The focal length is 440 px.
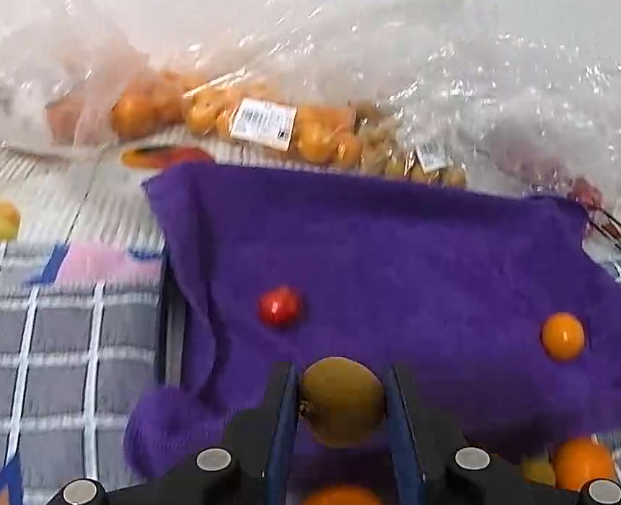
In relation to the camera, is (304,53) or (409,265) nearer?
(409,265)

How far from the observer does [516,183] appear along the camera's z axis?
419 mm

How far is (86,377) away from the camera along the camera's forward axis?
198 mm

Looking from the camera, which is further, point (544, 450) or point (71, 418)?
point (544, 450)

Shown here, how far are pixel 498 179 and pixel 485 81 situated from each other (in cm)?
10.3

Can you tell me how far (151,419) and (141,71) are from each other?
331 mm

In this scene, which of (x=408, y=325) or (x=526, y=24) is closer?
(x=408, y=325)

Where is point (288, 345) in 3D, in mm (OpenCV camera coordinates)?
(-12, 49, 233)

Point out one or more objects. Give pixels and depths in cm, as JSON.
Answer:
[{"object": "small orange fruit", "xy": [563, 335], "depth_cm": 26.2}, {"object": "purple cloth", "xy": [405, 259], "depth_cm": 31.7}, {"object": "small red fruit", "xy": [279, 306], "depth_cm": 23.9}, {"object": "yellow-green fruit", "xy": [343, 400], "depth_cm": 11.0}]

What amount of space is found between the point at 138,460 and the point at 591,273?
1.142ft

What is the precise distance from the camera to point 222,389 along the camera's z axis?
0.211 m

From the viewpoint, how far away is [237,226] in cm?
29.9

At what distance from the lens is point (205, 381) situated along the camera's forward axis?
0.674 ft

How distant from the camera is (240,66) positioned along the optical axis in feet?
1.238

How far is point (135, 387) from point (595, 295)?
0.335 m

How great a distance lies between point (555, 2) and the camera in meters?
0.412

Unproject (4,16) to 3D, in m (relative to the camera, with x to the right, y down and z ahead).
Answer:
(-0.207, -0.157, 0.212)

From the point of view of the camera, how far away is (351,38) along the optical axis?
1.250 feet
